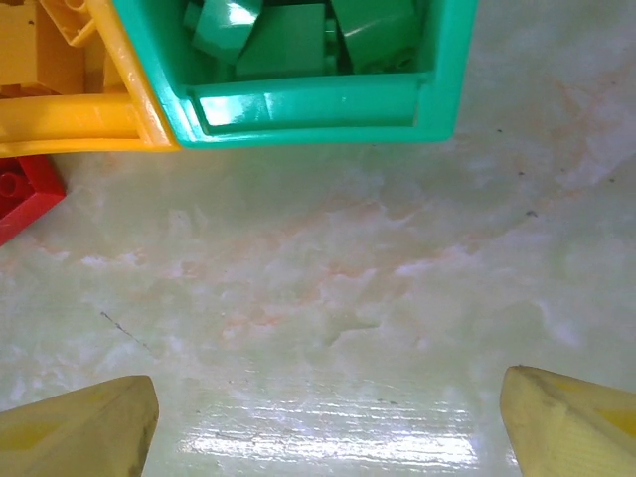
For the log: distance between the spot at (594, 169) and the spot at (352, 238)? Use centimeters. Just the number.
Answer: 11.5
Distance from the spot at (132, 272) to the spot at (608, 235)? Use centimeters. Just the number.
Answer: 24.1
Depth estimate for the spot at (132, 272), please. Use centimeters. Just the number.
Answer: 21.6
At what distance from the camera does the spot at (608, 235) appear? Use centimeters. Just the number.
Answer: 17.3
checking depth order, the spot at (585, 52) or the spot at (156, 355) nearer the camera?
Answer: spot at (585, 52)
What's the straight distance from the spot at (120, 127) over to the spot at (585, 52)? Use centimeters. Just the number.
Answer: 21.6
